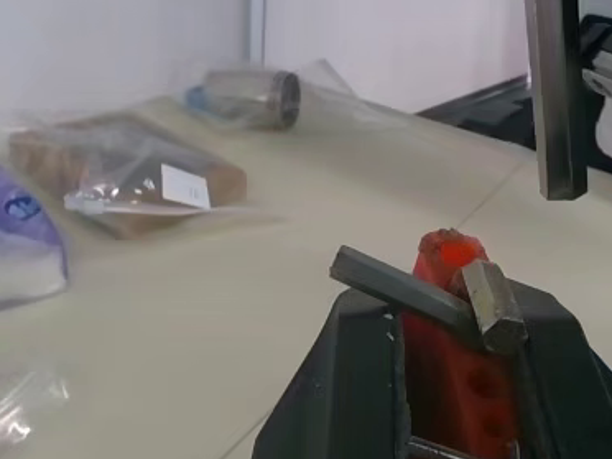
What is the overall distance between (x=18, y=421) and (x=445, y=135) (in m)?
0.545

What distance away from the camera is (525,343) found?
0.072m

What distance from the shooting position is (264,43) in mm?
1089

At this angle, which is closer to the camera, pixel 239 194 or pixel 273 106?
pixel 239 194

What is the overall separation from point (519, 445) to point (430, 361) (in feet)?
0.054

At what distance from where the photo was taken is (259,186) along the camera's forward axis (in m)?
0.572

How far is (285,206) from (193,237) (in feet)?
0.291

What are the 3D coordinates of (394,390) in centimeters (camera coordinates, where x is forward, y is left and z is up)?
(6.6, -0.9, -1.7)

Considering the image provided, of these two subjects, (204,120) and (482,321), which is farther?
(204,120)

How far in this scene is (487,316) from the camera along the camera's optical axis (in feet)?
0.247

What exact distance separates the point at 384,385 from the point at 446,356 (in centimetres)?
1.4

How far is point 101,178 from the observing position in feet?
1.533

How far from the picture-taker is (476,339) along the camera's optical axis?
76 millimetres

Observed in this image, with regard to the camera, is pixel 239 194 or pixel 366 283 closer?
pixel 366 283

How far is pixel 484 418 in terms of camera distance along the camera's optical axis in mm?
70

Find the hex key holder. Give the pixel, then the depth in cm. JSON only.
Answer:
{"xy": [456, 440], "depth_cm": 7.1}

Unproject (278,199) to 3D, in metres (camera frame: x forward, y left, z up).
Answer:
(0.552, 0.022, 0.024)

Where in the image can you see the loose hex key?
(551, 28)

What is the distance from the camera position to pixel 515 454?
6.5cm
